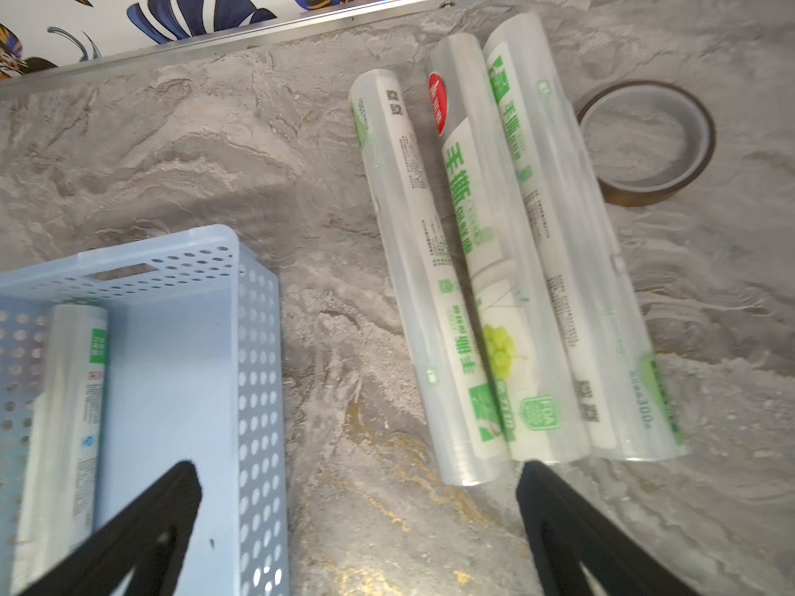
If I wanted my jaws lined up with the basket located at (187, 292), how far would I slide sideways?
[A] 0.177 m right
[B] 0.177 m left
[B]
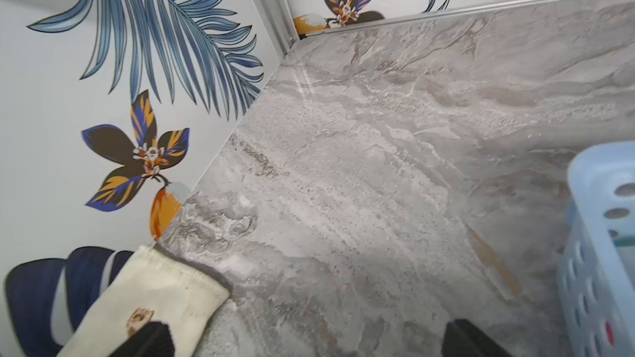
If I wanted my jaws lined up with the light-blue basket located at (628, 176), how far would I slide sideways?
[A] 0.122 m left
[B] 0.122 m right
[B]
